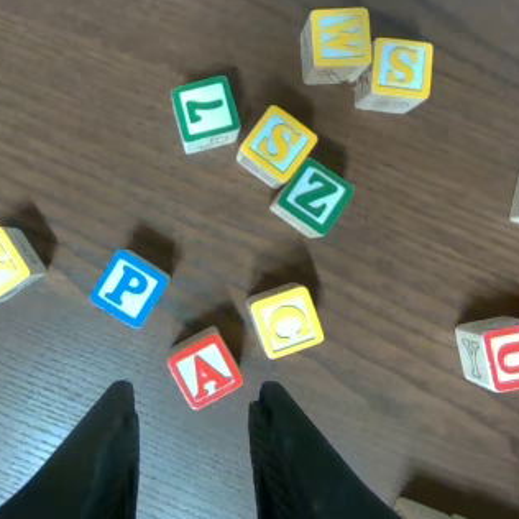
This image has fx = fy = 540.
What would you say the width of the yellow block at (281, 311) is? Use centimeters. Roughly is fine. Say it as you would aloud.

Three centimetres.

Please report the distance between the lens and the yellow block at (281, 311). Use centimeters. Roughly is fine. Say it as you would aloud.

Twenty-seven centimetres.

